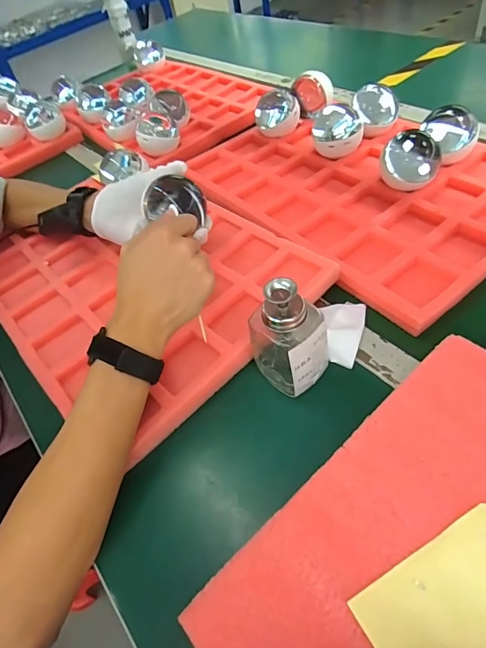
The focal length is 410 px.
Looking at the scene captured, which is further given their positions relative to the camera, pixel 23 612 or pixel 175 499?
pixel 175 499

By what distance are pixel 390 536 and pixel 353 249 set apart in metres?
0.324

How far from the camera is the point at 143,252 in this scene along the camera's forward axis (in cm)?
36.7

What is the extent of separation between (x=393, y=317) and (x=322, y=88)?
0.487m

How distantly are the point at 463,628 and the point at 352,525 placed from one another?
0.272 feet

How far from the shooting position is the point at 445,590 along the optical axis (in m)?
0.262

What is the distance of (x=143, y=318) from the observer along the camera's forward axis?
0.361 m

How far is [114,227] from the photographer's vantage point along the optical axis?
1.769 ft

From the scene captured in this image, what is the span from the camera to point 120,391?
34.8 centimetres

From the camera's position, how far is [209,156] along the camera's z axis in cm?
72.6

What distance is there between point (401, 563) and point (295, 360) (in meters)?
0.165

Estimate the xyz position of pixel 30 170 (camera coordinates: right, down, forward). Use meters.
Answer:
(-0.439, -0.317, 0.847)

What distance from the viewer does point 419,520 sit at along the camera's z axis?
0.291 meters

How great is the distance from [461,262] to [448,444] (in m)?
0.220

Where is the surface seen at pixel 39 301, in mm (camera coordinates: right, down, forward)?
(-266, -29, 534)

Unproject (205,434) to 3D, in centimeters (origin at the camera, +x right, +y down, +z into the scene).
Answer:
(-3.8, 11.1, 41.0)

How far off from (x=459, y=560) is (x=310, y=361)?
0.591 ft

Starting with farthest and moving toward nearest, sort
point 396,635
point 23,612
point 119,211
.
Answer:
1. point 119,211
2. point 23,612
3. point 396,635

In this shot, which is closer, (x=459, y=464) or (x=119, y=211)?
(x=459, y=464)

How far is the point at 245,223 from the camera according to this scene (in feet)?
1.836

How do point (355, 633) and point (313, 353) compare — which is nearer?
point (355, 633)

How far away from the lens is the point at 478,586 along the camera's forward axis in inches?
10.23

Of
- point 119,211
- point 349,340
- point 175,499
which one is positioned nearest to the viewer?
point 175,499
